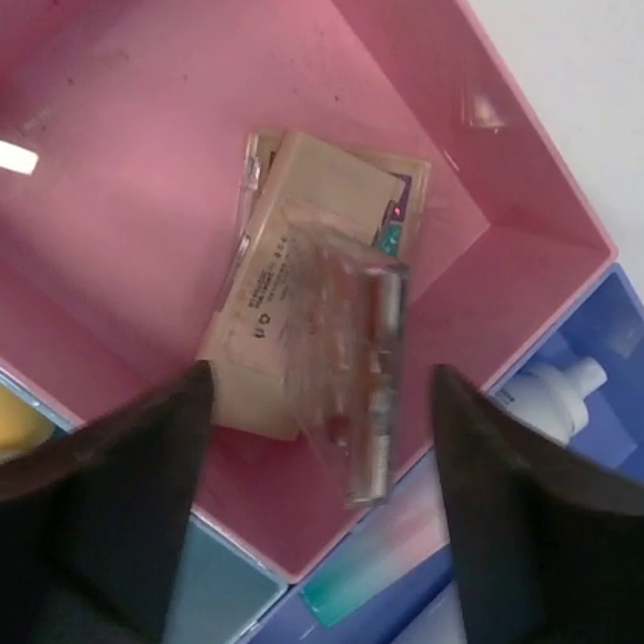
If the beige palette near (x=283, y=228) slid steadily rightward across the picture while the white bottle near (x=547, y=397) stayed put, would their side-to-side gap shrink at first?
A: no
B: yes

B: yes

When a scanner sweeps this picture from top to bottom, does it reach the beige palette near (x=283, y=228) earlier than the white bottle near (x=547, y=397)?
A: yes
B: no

A: yes

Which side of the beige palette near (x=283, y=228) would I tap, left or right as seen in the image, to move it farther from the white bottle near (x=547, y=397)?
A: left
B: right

B: right

